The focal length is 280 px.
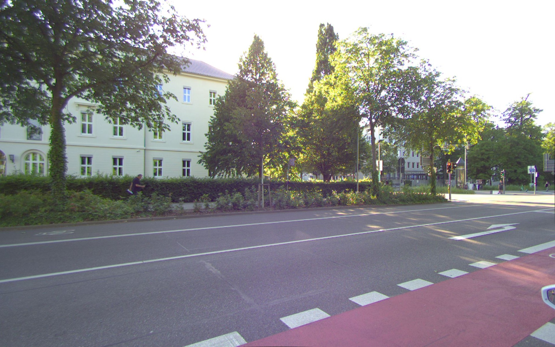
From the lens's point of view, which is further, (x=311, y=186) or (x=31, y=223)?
(x=311, y=186)

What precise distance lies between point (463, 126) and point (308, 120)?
39.1ft

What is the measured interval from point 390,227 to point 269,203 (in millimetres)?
7438

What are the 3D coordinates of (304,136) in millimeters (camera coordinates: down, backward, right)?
(-3266, -24853, 2155)

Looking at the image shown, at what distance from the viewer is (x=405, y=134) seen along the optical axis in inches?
877

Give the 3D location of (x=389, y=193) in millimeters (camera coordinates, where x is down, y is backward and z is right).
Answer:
(1223, -20314, 7870)

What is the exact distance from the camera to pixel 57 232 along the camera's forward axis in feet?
26.3

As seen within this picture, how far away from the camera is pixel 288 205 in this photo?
50.1ft

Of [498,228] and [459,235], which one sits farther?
[498,228]

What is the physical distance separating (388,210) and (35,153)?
99.1 ft

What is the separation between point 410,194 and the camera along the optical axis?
2041 centimetres

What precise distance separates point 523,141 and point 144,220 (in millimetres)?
65086

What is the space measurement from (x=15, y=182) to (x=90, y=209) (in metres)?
6.41

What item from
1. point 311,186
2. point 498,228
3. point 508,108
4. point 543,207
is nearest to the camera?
point 498,228

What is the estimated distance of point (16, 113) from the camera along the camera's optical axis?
37.5ft

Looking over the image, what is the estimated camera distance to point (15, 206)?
9.56 meters

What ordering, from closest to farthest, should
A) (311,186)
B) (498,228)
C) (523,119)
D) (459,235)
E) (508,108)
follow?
1. (459,235)
2. (498,228)
3. (311,186)
4. (523,119)
5. (508,108)

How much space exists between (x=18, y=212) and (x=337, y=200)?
14.7m

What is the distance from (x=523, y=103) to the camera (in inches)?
2000

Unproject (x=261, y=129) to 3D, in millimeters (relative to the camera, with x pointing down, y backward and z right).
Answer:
(-2171, -14104, -881)

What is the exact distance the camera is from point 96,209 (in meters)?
10.7

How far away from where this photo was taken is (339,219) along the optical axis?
34.0ft

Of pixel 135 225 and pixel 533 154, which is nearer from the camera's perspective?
pixel 135 225
